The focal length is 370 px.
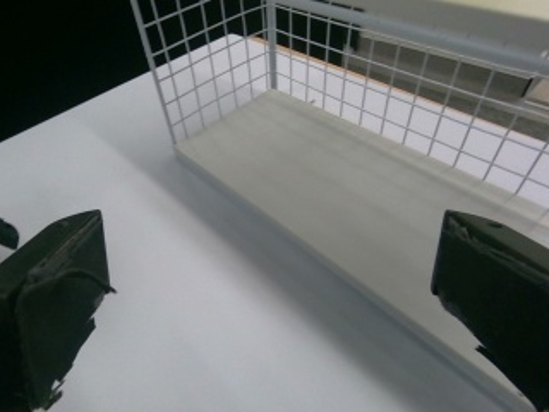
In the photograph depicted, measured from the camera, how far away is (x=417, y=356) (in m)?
0.252

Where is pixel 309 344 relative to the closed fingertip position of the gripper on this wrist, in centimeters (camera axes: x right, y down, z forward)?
(2.6, 8.9, 14.7)

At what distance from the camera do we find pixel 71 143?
1.411ft

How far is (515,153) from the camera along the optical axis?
382 millimetres

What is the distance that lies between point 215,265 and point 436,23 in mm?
230

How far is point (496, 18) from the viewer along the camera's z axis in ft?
0.413

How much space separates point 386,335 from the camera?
262 millimetres

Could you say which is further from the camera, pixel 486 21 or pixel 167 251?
pixel 167 251

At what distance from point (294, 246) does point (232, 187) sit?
80mm

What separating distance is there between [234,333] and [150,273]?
9.1 cm

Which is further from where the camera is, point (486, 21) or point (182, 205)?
point (182, 205)

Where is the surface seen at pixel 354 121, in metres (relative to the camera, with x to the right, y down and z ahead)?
(0.086, -0.093, 0.419)

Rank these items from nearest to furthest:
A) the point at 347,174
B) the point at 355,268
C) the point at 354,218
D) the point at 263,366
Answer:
the point at 263,366, the point at 355,268, the point at 354,218, the point at 347,174

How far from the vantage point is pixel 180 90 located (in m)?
0.492

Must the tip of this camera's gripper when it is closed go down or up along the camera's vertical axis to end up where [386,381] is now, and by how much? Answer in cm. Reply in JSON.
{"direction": "down", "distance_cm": 10.4}

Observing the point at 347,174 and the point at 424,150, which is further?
the point at 424,150

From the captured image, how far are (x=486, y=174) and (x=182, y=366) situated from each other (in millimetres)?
287

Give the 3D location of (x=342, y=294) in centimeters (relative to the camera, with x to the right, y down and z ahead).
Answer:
(5.0, 6.6, 28.3)

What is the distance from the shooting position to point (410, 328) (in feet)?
0.847

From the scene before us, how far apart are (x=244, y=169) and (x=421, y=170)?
0.525 ft

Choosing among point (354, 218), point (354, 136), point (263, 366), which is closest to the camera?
point (263, 366)

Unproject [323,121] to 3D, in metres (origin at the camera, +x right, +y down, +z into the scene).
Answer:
(0.051, -0.091, 0.407)

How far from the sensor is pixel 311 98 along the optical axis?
44.9 cm

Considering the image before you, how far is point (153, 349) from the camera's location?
10.30 inches

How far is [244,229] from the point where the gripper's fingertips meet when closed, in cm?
21.9

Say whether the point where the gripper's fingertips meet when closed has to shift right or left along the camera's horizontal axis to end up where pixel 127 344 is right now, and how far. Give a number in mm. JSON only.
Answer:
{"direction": "left", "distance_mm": 106}

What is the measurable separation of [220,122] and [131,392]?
283 mm
